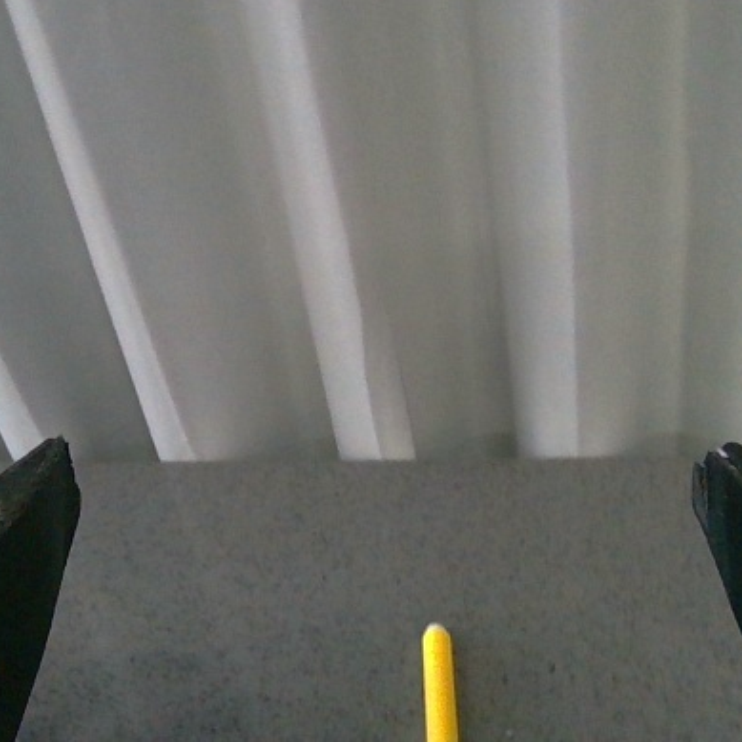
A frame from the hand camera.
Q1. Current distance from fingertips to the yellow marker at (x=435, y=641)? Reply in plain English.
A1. Straight-line range from the fingertips to the yellow marker at (x=435, y=641): 14.6 in.

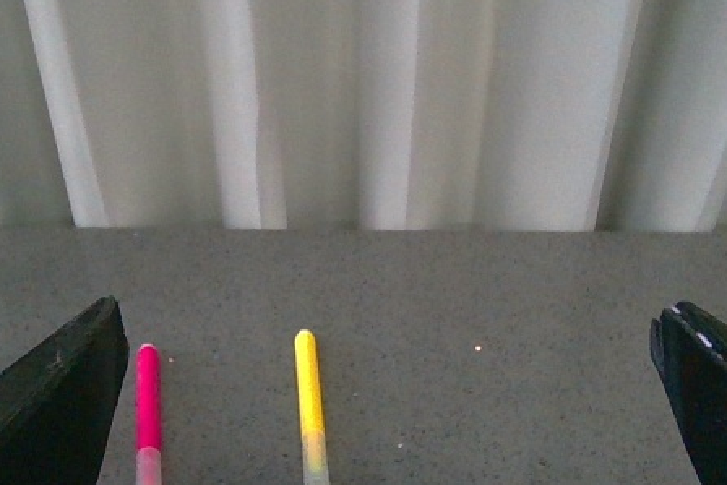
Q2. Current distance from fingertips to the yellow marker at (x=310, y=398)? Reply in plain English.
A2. Straight-line range from the fingertips to the yellow marker at (x=310, y=398): 14.9 in.

